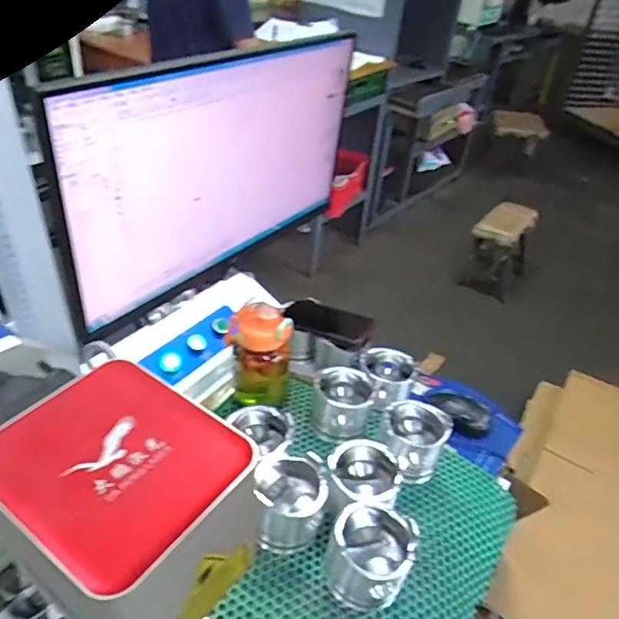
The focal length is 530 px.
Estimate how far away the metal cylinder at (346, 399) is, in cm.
80.4
